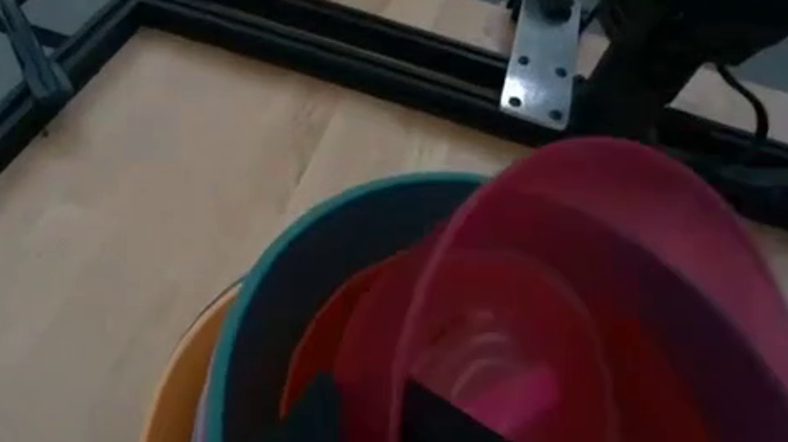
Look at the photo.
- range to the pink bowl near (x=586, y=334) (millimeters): 151
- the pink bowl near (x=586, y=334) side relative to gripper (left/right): right
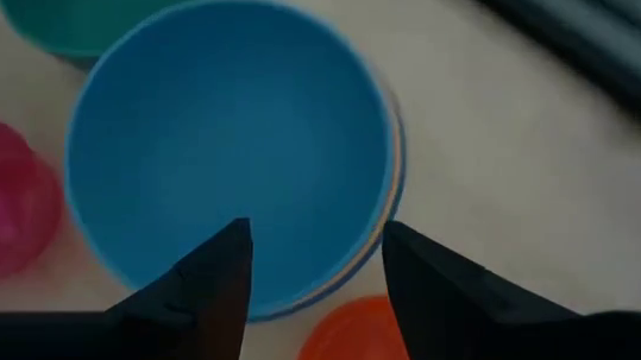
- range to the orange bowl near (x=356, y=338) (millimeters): 258
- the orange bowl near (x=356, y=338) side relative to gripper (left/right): right
